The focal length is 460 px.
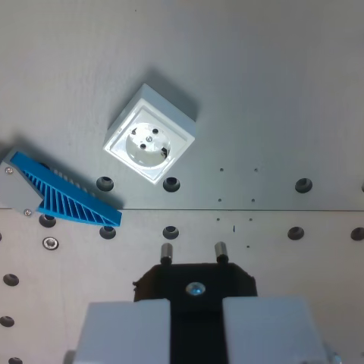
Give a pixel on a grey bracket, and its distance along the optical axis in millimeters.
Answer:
[11,188], 440 millimeters

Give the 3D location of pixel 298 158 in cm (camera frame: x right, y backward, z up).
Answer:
(11.8, -47.5, 2.4)

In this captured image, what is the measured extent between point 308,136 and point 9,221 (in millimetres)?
324

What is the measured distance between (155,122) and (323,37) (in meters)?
0.167

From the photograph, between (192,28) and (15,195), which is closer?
(192,28)

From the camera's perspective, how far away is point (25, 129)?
0.456 metres

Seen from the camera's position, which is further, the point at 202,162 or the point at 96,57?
the point at 202,162

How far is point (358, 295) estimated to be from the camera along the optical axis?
0.562m

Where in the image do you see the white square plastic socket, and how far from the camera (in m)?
(149, 144), 0.429 m

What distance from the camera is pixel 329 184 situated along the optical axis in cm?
49.0

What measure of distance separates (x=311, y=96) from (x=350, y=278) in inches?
9.18

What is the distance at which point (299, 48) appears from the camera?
1.390ft

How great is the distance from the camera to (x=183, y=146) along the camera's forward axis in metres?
0.415

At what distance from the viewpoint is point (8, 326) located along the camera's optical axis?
1.892ft

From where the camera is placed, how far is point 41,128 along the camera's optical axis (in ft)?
1.495

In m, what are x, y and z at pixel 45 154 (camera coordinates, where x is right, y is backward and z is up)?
(-0.136, -0.468, 0.027)

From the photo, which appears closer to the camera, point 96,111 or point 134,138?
point 134,138

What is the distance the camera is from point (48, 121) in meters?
0.452

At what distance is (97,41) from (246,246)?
0.267 metres

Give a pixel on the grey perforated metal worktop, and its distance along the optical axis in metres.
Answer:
(305, 99), 0.446 metres
